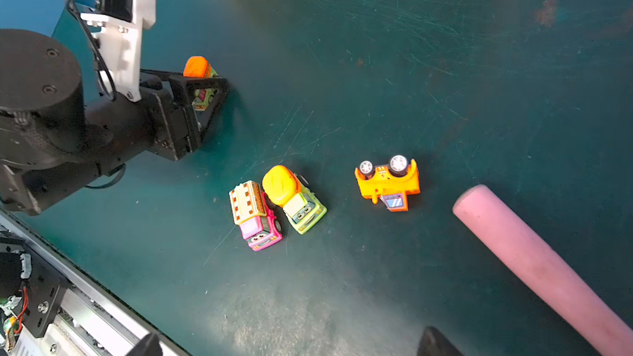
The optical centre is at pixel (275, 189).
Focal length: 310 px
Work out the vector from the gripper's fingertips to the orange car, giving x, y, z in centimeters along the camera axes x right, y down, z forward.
7.6, -4.4, 12.3
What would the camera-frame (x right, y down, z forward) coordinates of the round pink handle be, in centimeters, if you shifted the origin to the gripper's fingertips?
13.4, -1.5, 8.5
